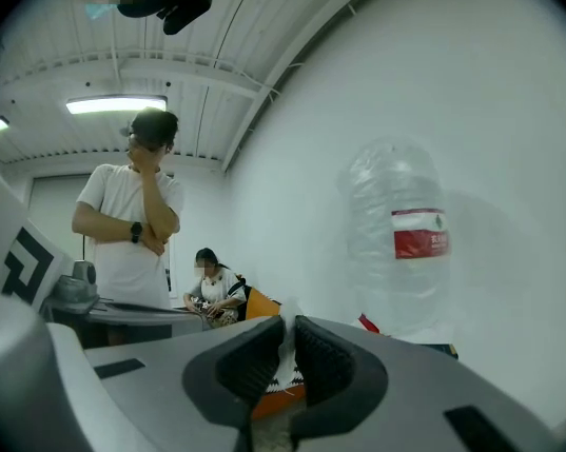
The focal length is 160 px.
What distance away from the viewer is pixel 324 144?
88.6 centimetres

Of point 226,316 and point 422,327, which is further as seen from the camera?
point 226,316

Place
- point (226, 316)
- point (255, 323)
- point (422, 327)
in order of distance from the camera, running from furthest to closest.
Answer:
point (226, 316) > point (422, 327) > point (255, 323)

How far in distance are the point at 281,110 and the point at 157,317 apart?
1.759 m

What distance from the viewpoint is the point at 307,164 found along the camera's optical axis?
1.014 meters

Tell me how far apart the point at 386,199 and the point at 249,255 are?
1681 millimetres

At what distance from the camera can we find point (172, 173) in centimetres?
262.3

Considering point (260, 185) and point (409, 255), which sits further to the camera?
point (260, 185)

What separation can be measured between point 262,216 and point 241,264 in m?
0.850

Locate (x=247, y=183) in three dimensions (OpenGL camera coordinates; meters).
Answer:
(-0.461, 0.543, -2.005)

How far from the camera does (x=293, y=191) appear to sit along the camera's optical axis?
44.47 inches

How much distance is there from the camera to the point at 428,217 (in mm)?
249

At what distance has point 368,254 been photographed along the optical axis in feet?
1.064

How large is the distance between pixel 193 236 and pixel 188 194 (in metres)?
0.786

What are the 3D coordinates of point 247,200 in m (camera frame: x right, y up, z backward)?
(-0.446, 0.316, -1.956)

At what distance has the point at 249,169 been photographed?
78.40 inches

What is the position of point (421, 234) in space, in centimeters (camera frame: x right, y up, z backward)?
(27.1, -1.3, -24.9)

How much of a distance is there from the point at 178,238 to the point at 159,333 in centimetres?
290.5

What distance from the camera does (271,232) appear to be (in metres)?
1.376

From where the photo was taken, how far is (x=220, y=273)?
58.63 inches

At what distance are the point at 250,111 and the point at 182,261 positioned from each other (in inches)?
96.44

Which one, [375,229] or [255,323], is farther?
[375,229]

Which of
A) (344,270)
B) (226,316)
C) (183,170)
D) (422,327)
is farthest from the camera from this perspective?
(183,170)
